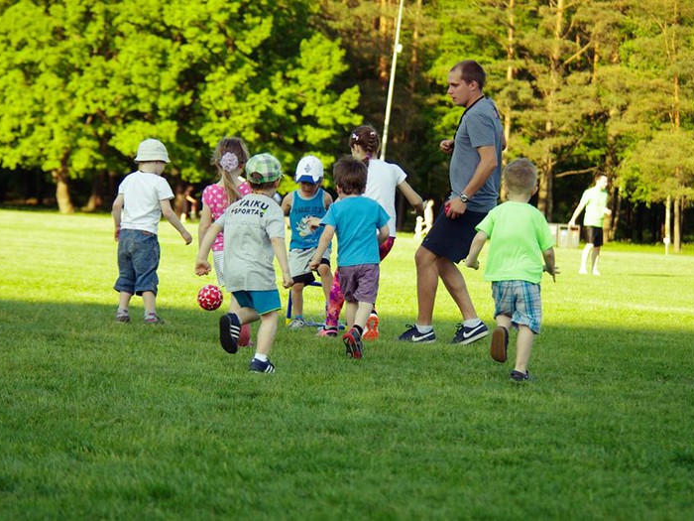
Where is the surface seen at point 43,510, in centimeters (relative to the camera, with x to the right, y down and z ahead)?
(-111, 92, 699)

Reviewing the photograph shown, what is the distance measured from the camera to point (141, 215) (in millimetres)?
18014

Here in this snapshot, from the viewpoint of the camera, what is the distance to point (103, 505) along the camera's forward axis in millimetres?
7104

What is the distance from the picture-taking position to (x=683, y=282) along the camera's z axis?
36921mm

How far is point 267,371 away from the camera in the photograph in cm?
1271

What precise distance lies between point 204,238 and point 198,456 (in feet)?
18.6

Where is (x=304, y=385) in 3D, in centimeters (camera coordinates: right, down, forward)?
(-26, 77, 1179)

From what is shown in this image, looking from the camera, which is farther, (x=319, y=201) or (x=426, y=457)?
(x=319, y=201)

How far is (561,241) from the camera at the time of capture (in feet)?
253

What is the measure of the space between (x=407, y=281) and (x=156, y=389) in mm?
19593

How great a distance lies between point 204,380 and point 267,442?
3095 millimetres

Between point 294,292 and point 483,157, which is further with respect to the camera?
point 294,292

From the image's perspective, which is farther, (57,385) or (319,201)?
(319,201)

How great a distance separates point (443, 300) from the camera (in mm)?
25274

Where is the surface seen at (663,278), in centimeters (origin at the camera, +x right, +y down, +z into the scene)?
(645, 36, 3893)

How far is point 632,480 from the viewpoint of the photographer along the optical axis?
794cm

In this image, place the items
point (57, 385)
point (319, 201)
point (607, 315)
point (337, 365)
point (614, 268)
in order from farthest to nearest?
point (614, 268), point (607, 315), point (319, 201), point (337, 365), point (57, 385)

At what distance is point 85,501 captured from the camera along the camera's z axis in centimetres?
720

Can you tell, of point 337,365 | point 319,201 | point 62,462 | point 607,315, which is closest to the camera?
point 62,462

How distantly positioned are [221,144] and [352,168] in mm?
1709

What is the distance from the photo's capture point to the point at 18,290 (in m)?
23.1

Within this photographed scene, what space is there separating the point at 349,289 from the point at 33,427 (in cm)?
632

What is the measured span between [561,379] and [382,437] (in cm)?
392
